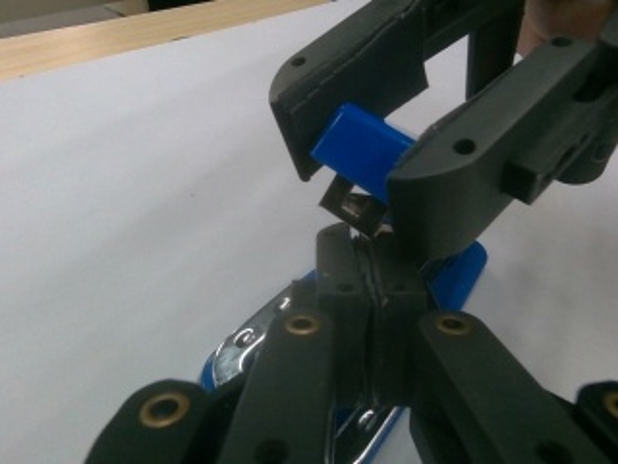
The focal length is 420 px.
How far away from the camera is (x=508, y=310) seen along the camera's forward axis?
0.18 m

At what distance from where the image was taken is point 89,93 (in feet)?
0.79

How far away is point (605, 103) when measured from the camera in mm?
83

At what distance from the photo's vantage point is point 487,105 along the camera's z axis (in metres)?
0.08

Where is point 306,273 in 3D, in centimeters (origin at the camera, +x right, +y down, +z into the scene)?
(-0.1, 1.7, 17.6)

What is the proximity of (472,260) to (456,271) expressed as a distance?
0.039 ft

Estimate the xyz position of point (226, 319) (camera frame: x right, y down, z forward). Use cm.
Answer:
(-3.0, 3.2, 15.4)

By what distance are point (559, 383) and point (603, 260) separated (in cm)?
9.5

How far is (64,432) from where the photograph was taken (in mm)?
119

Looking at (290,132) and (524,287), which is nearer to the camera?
(290,132)

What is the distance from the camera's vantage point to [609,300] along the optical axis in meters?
0.20

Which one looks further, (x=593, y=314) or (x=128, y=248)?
(x=593, y=314)

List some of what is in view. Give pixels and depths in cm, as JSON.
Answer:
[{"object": "chrome magazine", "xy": [242, 347], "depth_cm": 12.1}]

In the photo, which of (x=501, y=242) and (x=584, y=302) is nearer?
(x=584, y=302)

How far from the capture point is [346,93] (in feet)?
0.31

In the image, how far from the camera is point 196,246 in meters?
0.18

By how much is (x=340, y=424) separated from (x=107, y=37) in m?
0.37

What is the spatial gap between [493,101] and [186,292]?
0.405 feet
